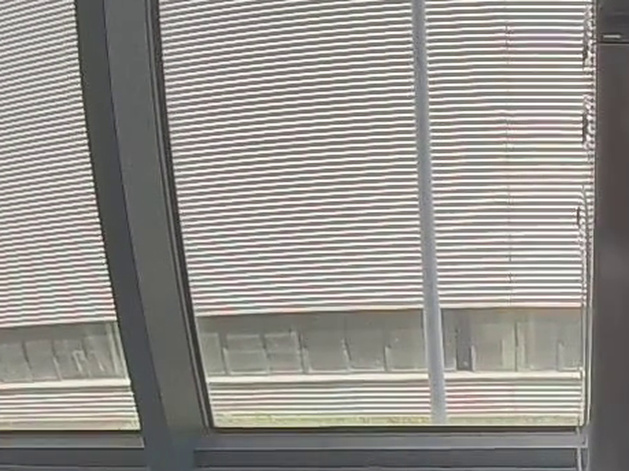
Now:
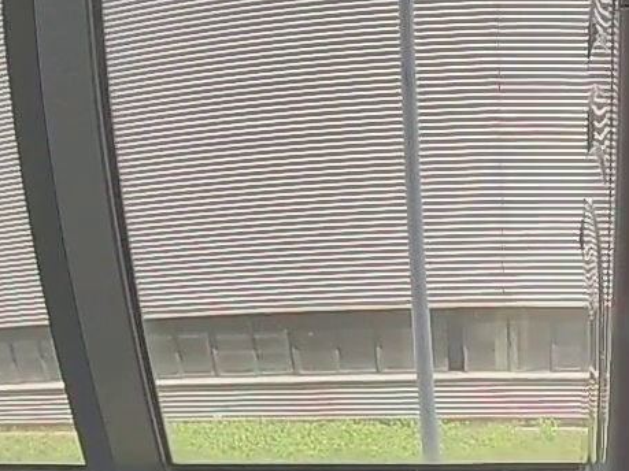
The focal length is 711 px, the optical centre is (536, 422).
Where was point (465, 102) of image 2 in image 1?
[475, 100]
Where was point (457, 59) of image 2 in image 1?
[467, 60]
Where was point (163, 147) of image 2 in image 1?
[208, 138]
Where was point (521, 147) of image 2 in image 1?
[524, 145]
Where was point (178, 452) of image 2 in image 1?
[213, 413]
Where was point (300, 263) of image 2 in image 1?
[329, 242]
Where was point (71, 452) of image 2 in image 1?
[113, 413]
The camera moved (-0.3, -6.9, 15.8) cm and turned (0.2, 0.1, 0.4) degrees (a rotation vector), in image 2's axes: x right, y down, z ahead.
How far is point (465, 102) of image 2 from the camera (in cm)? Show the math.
Same point in image 1: (475, 100)
Lens distortion: too large to triangulate
Estimated depth ~ 102.5 cm
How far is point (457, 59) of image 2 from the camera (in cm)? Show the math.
Same point in image 1: (467, 60)
Lens distortion: too large to triangulate
Estimated depth ~ 99.7 cm
